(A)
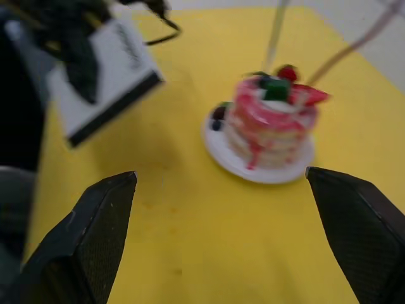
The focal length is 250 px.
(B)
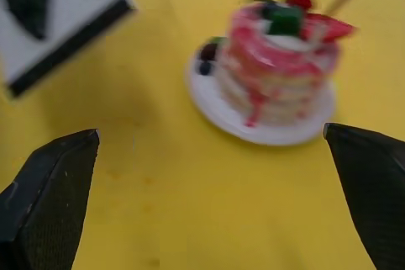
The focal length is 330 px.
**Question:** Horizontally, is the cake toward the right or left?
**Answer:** right

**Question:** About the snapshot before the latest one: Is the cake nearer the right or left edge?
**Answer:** right

